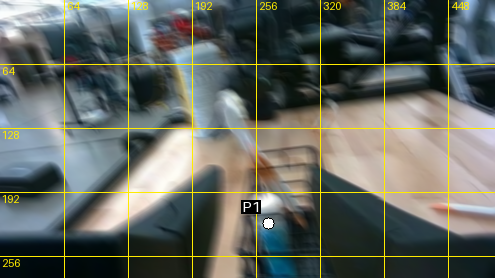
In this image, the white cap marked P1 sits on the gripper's right.
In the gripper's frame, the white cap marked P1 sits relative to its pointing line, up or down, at 10.0 cm down.
